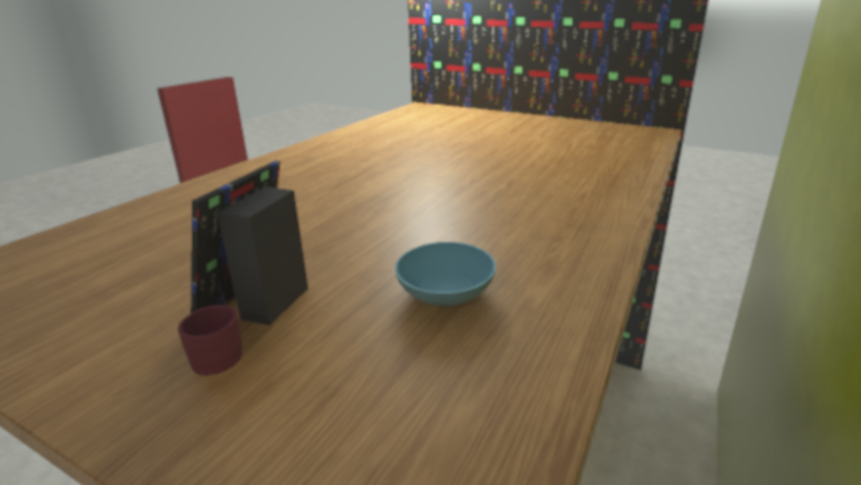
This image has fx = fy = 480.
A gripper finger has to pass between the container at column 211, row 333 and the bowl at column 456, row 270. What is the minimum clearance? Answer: 0.194m
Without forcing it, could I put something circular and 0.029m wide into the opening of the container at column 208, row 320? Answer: yes
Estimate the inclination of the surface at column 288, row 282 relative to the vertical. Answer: 0 degrees
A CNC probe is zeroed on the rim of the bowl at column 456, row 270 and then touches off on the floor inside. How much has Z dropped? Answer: 0.038m
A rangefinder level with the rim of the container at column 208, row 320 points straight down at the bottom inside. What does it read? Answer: 0.050m
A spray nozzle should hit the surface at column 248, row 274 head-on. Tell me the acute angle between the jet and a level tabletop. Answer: 0 degrees
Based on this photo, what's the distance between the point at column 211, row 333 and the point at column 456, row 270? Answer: 0.331m
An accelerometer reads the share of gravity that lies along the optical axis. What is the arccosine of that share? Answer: 62 degrees
